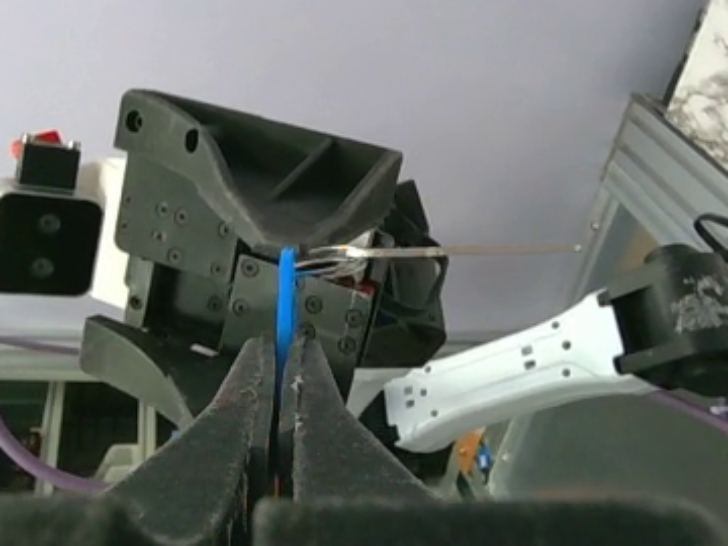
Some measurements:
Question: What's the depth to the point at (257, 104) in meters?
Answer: 0.688

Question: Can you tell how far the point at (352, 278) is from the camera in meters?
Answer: 0.274

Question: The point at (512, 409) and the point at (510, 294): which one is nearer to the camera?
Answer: point at (512, 409)

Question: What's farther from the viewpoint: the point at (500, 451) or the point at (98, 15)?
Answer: point at (500, 451)

